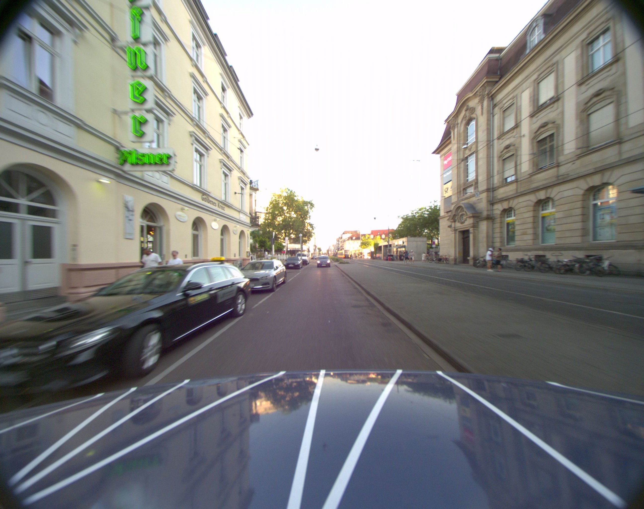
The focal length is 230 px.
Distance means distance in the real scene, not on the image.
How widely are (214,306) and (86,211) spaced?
231 inches

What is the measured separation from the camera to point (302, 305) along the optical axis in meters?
7.80

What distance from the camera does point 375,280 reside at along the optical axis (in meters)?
12.8

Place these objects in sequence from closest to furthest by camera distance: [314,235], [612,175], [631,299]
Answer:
[631,299], [612,175], [314,235]

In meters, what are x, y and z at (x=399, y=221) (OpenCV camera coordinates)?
(23.49, -10.85, 69.98)

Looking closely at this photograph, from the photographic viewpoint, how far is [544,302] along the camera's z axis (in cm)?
722

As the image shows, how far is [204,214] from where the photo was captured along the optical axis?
14.0 m

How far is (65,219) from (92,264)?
4.74 ft

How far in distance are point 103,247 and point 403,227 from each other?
57.8m

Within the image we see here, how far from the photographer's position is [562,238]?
52.1 feet

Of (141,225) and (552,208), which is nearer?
(141,225)

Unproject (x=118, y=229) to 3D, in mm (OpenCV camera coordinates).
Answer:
(-7327, -997, 8077)

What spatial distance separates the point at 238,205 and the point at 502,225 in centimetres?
2434

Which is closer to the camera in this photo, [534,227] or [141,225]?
[141,225]

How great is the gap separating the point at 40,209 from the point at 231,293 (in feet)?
19.3

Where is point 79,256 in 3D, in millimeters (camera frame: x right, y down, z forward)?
(-7260, -16, 6722)

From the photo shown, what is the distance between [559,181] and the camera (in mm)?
15842

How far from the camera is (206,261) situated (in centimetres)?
1420

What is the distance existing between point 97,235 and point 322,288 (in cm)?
865

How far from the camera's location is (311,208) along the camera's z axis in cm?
5324

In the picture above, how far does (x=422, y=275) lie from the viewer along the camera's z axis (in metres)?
16.1

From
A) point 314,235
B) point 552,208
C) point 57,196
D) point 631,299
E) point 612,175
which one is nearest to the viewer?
point 57,196

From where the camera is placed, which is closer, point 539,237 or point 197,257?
point 197,257
